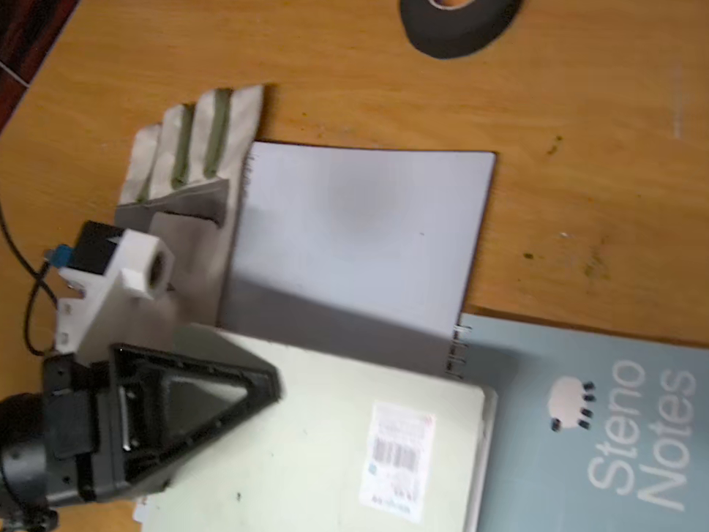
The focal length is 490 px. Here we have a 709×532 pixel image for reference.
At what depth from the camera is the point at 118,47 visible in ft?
1.75

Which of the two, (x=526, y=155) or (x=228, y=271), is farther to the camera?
(x=228, y=271)

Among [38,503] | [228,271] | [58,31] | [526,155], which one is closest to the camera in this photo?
[38,503]

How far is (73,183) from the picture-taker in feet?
1.55

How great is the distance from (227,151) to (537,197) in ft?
0.78

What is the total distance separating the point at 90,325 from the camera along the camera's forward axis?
26.0 centimetres

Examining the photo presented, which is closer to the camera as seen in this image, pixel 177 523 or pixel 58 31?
pixel 177 523

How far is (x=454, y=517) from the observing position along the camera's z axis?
0.770ft

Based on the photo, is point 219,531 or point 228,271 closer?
point 219,531

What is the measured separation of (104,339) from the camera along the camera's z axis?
0.27 meters

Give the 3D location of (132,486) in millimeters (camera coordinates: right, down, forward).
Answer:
(-102, 95, 219)

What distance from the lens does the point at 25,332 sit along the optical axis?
0.41m

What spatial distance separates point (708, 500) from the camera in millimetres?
206

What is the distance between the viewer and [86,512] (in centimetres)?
32.9

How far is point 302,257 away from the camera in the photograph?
1.118 feet

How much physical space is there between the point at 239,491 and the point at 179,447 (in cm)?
6.1

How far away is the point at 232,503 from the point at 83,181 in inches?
13.03

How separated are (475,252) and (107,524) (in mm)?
295

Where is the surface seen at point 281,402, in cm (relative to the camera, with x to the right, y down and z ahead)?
(-4.1, 7.2, 27.0)

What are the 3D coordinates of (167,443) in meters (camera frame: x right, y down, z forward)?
(-0.092, 0.081, 0.235)

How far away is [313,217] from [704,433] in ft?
0.83

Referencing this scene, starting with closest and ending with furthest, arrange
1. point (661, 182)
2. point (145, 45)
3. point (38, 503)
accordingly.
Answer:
1. point (38, 503)
2. point (661, 182)
3. point (145, 45)

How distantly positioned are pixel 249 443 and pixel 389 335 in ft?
0.33
